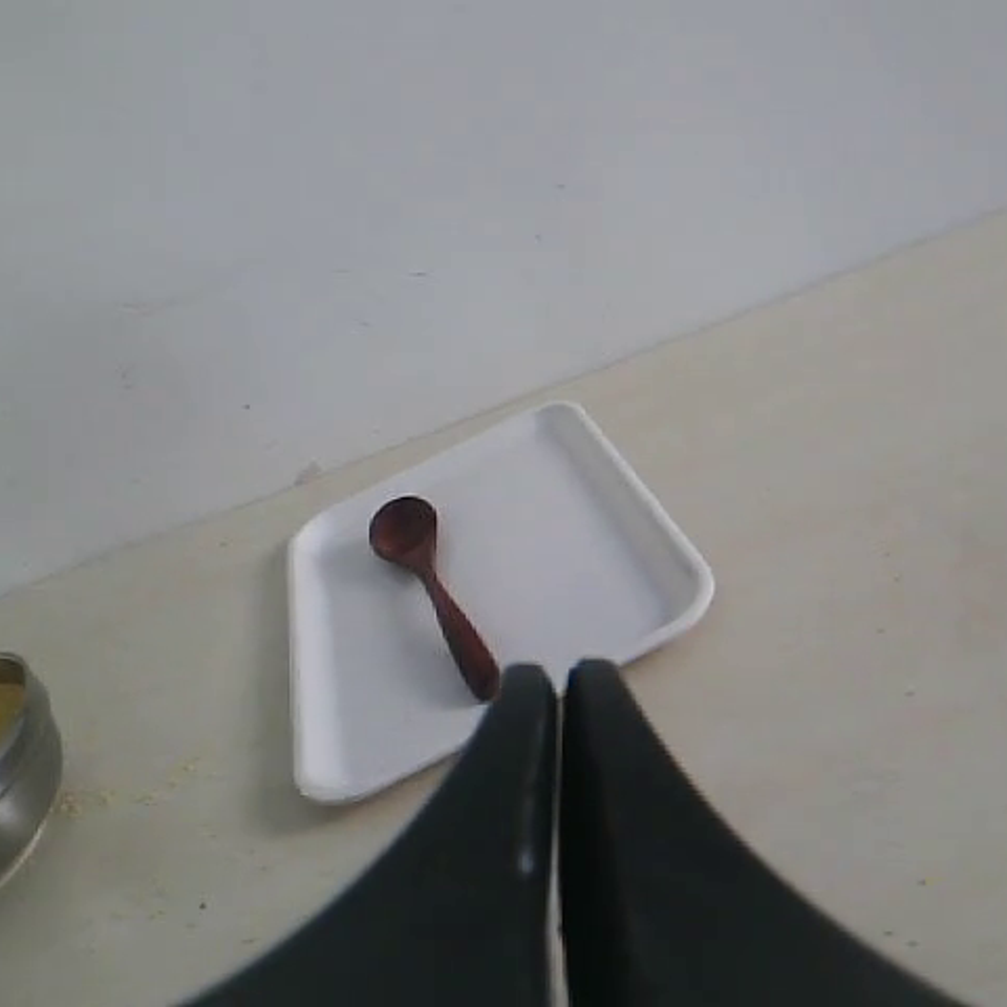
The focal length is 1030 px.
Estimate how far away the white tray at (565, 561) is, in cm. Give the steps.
Physical size ≈ 19.6 cm
Edges: (291, 679), (653, 498)
Size in pixels = √((653 - 291)² + (679 - 498)²) = 405 px
Depth = focal length × physical size / size in pixels = 1030 × 19.6 / 405 = 49.8 cm
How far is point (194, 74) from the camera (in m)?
0.575
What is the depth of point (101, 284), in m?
0.635
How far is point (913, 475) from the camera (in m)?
0.471
